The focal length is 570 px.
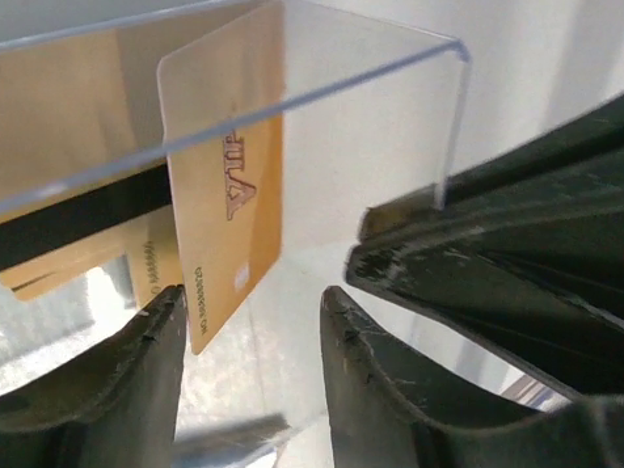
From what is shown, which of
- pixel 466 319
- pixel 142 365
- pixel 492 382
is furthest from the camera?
pixel 492 382

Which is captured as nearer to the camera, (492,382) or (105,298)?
(105,298)

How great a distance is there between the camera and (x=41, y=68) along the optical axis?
4.57 inches

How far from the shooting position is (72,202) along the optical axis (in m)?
0.133

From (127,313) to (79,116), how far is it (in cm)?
7.0

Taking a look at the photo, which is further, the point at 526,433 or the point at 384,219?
the point at 384,219

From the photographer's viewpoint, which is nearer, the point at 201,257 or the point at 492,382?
the point at 201,257

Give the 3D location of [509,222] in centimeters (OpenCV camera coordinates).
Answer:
(4.3, -0.3, 12.7)

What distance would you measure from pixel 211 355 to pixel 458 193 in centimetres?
11.4

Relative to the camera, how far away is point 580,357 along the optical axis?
0.139 m

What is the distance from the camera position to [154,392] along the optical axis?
0.101 meters

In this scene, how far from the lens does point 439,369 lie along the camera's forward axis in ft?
0.306

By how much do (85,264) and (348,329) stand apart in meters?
0.074

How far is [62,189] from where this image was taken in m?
0.126

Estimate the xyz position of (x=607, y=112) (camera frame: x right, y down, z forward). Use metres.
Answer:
(0.067, -0.028, 0.134)

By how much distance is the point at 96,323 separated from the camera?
16.5 centimetres

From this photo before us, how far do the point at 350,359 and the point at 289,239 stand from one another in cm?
10.7

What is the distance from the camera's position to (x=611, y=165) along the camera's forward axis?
0.387 feet

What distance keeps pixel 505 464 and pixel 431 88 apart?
7.53 inches

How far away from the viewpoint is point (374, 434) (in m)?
0.086

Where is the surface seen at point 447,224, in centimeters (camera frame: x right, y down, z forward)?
(3.1, -0.2, 13.5)

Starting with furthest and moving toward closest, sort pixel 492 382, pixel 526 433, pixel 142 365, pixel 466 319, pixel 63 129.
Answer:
1. pixel 492 382
2. pixel 466 319
3. pixel 63 129
4. pixel 142 365
5. pixel 526 433
